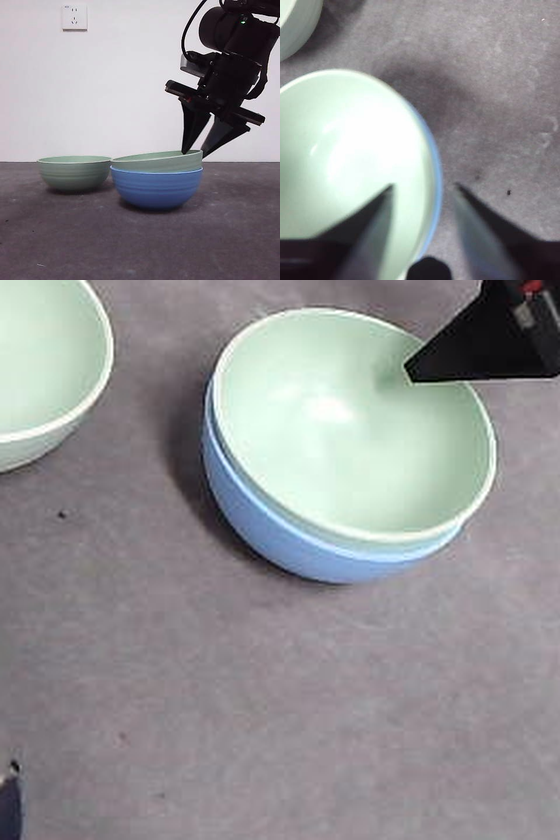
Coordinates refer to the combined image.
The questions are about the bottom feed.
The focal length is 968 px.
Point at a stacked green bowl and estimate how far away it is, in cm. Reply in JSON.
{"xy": [349, 430], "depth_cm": 52.2}
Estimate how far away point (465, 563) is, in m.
0.535
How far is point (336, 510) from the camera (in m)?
0.504
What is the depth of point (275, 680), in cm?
44.5
